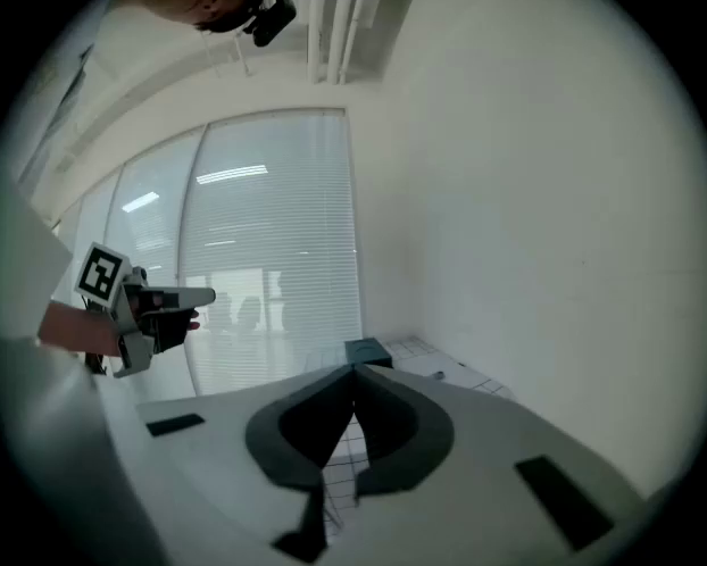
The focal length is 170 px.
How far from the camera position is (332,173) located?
2.912 feet

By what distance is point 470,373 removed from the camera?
463 mm

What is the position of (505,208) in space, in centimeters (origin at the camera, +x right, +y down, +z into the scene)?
(38.7, -19.1, 33.2)

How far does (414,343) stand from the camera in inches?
31.85

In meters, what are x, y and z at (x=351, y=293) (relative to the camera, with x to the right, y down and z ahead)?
(-0.009, 0.055, 0.864)

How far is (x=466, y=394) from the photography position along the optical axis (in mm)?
62

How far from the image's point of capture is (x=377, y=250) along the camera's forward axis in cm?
86.0

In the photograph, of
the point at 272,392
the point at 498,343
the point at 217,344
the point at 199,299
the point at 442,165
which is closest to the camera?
the point at 272,392

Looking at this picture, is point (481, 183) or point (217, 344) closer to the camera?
point (481, 183)

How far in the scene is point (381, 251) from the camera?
86.2 cm

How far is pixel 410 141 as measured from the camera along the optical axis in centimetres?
73.4

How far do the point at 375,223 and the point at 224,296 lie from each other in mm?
892

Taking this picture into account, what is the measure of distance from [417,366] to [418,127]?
3.522 feet

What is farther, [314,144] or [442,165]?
[314,144]

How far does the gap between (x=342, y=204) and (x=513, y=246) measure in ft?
2.606

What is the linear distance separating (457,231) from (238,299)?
40.66 inches

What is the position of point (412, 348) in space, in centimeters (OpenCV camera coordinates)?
(27.6, 30.9, 75.8)

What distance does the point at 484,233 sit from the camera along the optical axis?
0.414m

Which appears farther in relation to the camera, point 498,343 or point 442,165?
point 442,165

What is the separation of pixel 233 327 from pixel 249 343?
0.121 m

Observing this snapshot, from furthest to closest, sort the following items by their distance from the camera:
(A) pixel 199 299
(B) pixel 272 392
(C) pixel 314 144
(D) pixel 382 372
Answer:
(C) pixel 314 144 → (A) pixel 199 299 → (D) pixel 382 372 → (B) pixel 272 392

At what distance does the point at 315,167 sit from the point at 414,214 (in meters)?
0.624

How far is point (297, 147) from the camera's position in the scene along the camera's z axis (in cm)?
87.2
